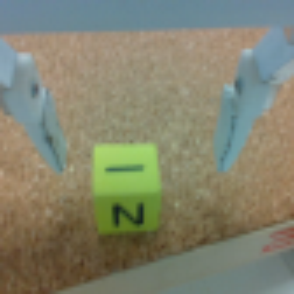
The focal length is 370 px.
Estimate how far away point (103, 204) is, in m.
0.189
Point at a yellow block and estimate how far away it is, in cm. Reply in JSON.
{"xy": [127, 187], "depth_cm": 18.6}
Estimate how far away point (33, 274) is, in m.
0.190
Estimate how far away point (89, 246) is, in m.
0.203
